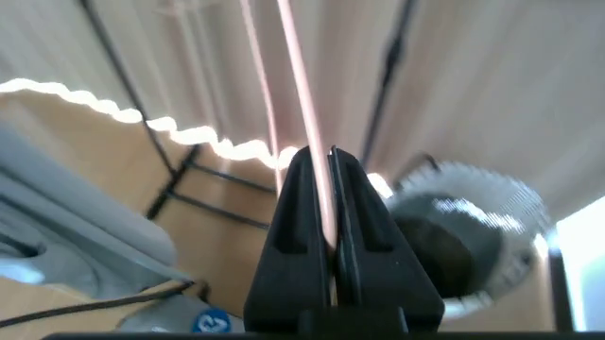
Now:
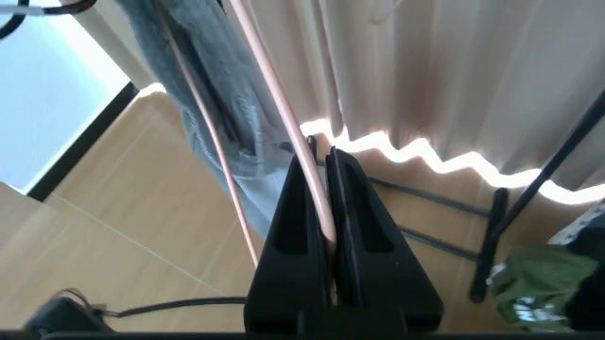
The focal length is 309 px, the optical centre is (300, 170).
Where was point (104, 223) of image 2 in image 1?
out of view
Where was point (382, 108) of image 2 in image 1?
[258, 119]
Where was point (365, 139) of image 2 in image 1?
[246, 147]
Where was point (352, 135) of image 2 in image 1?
[234, 143]
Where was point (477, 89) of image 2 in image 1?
[328, 107]
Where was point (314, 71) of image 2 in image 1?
[195, 80]
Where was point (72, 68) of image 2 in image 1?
out of view
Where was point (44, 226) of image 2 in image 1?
out of view
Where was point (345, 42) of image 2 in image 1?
[221, 56]
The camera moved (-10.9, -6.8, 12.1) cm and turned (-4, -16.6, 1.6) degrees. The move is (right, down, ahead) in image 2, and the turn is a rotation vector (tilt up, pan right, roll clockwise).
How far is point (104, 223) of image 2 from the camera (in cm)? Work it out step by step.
Match in image 1: out of view, so can't triangulate
Depth ≈ 147.3 cm
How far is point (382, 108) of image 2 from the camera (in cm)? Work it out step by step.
Match in image 1: (258, 119)
Lens distortion: small
Corrected for the turn = (258, 119) rotated by (4, 16.6, -1.6) degrees = (346, 96)
Disparity in x = 346 − 382 = -36 px
Pixels from centre = 346 − 300 = 46 px
Depth = (focal length × move right − pixels from centre × move ahead) ÷ disparity = (309 × (-10.9) − 46 × 12.1) ÷ (-36) = (-3368.1 − 556.6) ÷ (-36) = -3924.7 ÷ (-36) = 109.0 cm
